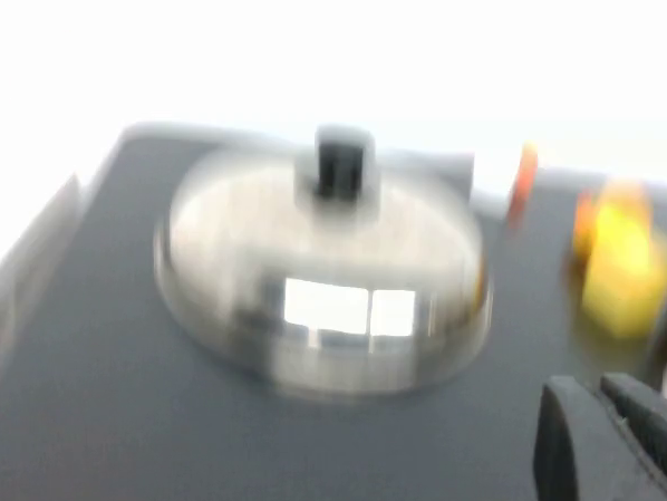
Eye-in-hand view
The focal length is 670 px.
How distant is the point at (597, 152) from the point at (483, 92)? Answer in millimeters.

132

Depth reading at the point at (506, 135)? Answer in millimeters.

657

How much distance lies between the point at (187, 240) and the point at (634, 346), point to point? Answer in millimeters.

284

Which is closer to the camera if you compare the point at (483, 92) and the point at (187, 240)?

point at (187, 240)

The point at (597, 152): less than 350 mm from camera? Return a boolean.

false

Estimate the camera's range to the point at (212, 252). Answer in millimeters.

418

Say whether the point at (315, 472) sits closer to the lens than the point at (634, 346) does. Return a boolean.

true

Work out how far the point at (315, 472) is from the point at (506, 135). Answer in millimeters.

460

